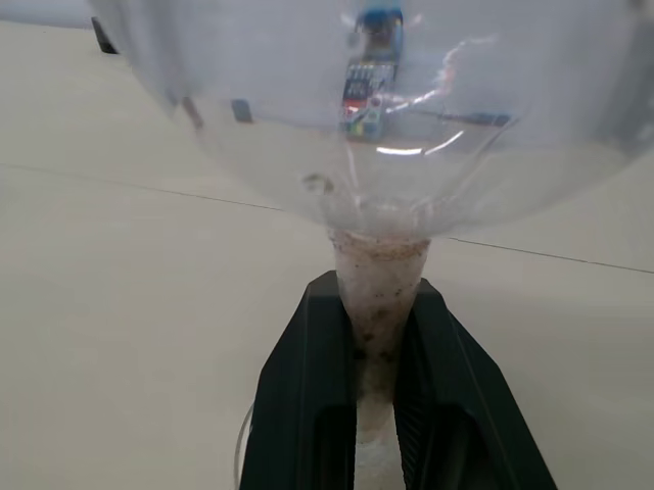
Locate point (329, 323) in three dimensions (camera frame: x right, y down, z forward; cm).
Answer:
(0.2, 1.3, 7.0)

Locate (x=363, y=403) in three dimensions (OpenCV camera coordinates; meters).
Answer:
(0.008, 0.030, 0.078)

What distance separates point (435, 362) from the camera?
0.063 metres

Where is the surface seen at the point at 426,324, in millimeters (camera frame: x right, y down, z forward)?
(18, 14, 70)

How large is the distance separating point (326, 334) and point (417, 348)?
1.5cm

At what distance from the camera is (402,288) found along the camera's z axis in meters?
0.067

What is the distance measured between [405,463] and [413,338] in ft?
0.074

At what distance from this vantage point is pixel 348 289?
0.070 meters

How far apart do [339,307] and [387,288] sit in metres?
0.011

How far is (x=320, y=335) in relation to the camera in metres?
0.067

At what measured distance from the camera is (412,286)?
0.226ft

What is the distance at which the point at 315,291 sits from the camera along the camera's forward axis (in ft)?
0.256

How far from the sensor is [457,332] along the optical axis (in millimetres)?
70

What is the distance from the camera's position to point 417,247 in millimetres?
66

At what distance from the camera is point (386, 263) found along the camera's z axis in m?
0.064
